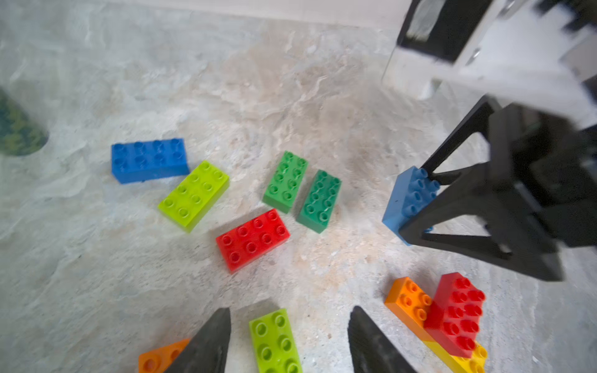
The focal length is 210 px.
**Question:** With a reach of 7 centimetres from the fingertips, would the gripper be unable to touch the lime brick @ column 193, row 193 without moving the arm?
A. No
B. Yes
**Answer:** B

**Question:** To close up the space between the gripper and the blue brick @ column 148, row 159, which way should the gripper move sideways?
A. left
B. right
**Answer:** A

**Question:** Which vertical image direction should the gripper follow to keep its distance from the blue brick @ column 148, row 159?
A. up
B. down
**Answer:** B

